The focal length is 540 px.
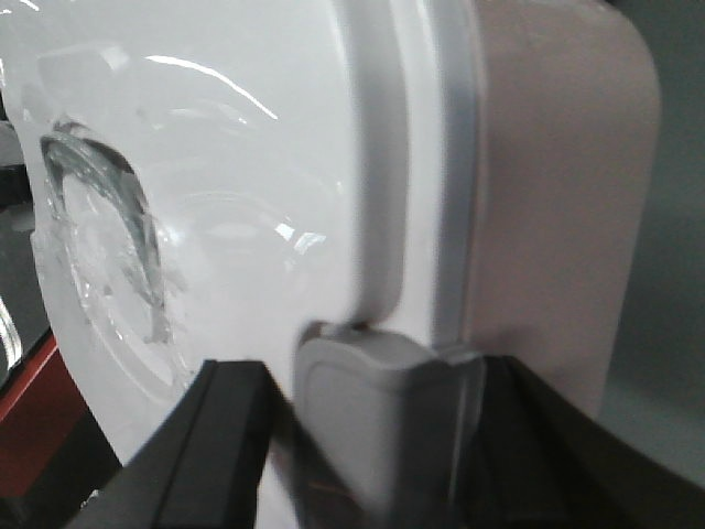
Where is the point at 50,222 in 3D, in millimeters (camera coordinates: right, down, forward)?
(-127, -10, 230)

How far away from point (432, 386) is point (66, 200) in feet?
0.54

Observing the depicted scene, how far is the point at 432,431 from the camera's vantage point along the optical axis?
3.55 inches

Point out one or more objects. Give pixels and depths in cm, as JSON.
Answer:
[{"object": "matching grey clip", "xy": [379, 407], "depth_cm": 8.7}, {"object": "bin", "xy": [255, 175], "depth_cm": 10.9}]

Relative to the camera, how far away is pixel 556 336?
0.11 metres

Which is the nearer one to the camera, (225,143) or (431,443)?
(431,443)

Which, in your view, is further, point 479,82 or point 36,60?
point 36,60

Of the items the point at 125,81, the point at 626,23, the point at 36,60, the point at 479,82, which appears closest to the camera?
the point at 479,82

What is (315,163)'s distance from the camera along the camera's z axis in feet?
0.30

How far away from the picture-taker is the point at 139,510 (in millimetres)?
74

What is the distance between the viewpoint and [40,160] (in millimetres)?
210

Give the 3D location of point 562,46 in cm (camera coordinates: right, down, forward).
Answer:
(3.5, -3.3, 9.3)

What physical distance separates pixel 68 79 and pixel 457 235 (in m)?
0.14

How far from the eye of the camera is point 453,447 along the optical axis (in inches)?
3.64

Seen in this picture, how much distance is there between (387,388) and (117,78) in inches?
4.35

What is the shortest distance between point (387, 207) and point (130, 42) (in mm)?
84

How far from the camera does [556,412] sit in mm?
89

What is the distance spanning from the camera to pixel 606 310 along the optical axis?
119mm
